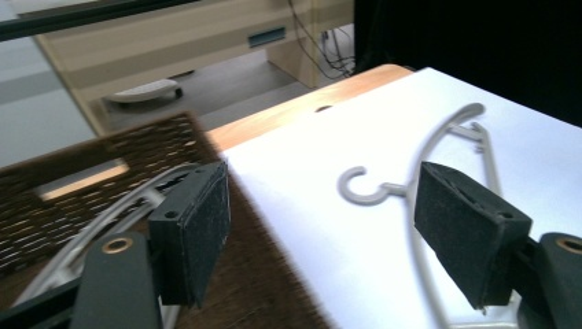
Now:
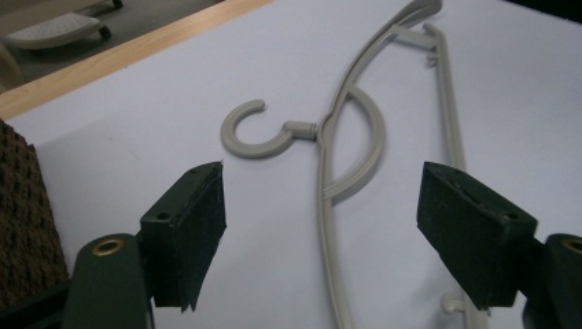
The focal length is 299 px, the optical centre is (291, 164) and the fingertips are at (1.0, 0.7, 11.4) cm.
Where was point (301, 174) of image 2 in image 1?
[397, 217]
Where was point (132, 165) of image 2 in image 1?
[279, 201]
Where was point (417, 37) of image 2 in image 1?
[467, 131]
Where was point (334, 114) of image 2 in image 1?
[415, 179]
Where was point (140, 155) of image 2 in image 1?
[284, 195]
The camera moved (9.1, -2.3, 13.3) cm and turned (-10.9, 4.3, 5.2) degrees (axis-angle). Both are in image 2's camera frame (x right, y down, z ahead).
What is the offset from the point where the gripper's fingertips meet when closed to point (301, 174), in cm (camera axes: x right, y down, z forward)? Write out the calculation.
In image 1: (397, 217)
Lens distortion: small
With the camera's turn undone = (397, 217) rotated by (10.9, -4.3, -5.2) degrees = (373, 151)
Disparity in x = 373 - 301 = 72 px
Pixels from centre = 373 - 291 = 82 px
Depth = (focal length · move right - pixels from centre · move ahead) / disparity = (299 · 9.1 - 82 · 13.3) / 72 = (2720.9 - 1090.6) / 72 = 1630.3 / 72 = 22.6 cm
Right of the camera = (x - centre x) · depth / focal length = (301 - 291) · 22.6 / 299 = 0.8 cm
Down from the camera = (y - centre y) · depth / focal length = (174 - 164) · 22.6 / 299 = 0.8 cm
Offset = (right, down, depth) - fingertips = (0.8, 0.8, 22.6) - (1.0, 0.7, 11.4) = (-0.2, 0.1, 11.2) cm
Would closing now pinch that exact spot? no
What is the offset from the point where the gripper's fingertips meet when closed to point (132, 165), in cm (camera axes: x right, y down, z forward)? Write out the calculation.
In image 1: (279, 201)
Lens distortion: small
With the camera's turn undone = (279, 201) rotated by (10.9, -4.3, -5.2) degrees = (257, 146)
Disparity in x = 257 - 132 = 125 px
Pixels from centre = 257 - 291 = -34 px
Depth = (focal length · move right - pixels from centre · move ahead) / disparity = (299 · 9.1 - (-34) · 13.3) / 125 = (2720.9 - (-452.2)) / 125 = 3173.1 / 125 = 25.4 cm
Right of the camera = (x - centre x) · depth / focal length = (132 - 291) · 25.4 / 299 = -13.5 cm
Down from the camera = (y - centre y) · depth / focal length = (165 - 164) · 25.4 / 299 = 0.1 cm
Offset = (right, down, depth) - fingertips = (-13.5, 0.1, 25.4) - (1.0, 0.7, 11.4) = (-14.5, -0.6, 14.0) cm
Would closing now pinch that exact spot? no
